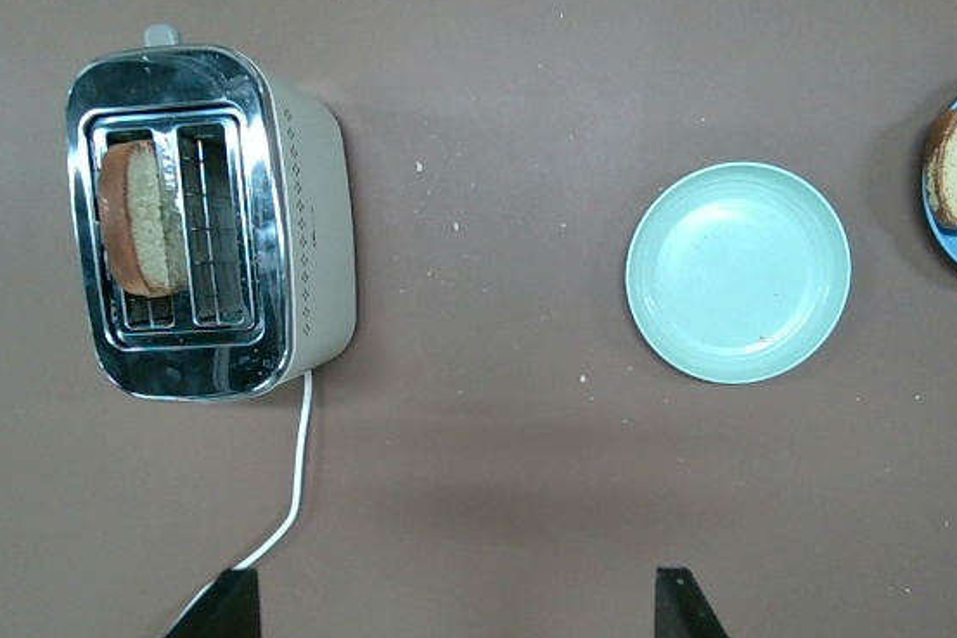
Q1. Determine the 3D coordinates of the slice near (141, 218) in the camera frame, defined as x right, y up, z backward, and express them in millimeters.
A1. (-234, 71, -431)

